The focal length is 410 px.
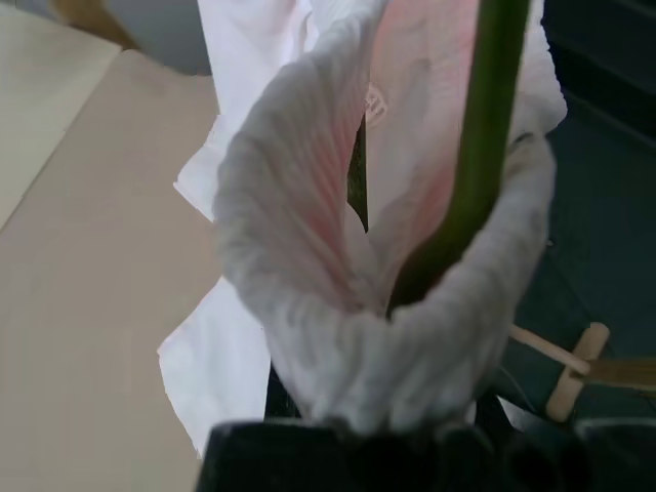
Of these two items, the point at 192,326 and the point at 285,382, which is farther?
the point at 192,326

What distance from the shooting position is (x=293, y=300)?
0.084 meters

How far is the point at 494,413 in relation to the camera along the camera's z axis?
0.256 feet

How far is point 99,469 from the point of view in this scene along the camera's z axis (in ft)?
1.015

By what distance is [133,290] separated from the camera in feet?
1.168

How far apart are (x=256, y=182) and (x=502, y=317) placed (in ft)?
0.213

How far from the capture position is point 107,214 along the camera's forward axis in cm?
39.4

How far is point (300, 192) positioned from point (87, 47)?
52.7 centimetres

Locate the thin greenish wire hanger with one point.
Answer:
(482, 154)

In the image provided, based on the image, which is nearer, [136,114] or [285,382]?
[285,382]

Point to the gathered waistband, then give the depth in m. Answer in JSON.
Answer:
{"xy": [306, 306], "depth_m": 0.083}

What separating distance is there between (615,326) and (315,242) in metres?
0.982

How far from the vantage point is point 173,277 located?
0.350m

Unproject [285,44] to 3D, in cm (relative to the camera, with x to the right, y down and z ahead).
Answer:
(-1.8, -9.0, 18.5)

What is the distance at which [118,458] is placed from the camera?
0.309 m

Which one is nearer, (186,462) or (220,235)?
(220,235)

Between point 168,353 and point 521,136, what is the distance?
0.289m

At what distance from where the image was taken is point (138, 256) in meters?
0.367

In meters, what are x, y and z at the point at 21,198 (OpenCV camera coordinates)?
(-0.328, -0.048, 0.434)
